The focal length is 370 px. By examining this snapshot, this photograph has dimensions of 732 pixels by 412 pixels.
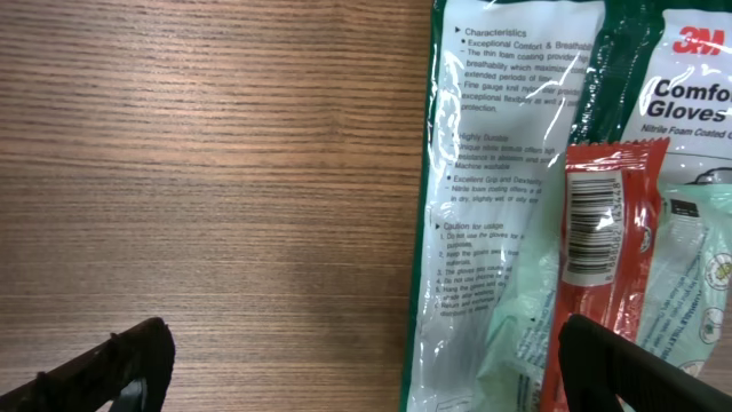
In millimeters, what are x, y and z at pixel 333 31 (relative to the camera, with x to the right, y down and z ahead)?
(-12, -62, 130)

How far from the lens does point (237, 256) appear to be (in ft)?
0.49

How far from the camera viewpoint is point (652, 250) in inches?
4.13

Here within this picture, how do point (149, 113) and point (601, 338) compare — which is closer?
point (601, 338)

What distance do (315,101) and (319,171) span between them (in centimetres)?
2.6

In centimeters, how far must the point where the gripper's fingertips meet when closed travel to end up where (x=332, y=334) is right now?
7.1

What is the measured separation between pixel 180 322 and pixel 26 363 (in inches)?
2.77

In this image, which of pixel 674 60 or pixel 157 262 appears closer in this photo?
pixel 674 60

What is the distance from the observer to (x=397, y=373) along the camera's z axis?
0.17 m

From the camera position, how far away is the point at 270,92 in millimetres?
135

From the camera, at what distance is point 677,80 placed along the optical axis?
0.12 metres

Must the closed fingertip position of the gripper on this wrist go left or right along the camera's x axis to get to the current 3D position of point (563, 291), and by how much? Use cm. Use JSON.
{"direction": "right", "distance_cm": 5.8}

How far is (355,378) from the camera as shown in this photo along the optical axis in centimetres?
16.7

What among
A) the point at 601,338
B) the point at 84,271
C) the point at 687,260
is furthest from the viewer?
the point at 84,271

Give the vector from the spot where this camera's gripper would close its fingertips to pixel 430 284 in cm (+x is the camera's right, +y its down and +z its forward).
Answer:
(2.5, -0.5, 4.4)

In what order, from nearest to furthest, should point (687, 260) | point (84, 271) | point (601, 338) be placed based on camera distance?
point (601, 338), point (687, 260), point (84, 271)

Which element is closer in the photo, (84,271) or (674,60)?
(674,60)

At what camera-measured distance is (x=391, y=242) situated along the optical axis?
151 mm

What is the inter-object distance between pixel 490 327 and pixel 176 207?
130 millimetres

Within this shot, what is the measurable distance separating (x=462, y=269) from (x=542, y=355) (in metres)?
0.04

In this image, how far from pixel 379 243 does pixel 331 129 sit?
4.9 centimetres

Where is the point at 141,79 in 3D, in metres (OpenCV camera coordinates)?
(-0.081, -0.046, 0.132)

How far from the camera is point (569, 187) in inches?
3.84

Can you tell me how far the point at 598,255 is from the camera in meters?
0.10

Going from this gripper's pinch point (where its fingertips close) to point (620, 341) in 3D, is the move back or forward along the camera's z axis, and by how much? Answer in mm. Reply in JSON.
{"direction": "back", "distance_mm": 20}

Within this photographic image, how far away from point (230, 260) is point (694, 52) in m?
0.18

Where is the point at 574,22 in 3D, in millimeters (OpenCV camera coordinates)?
(68, -60, 120)
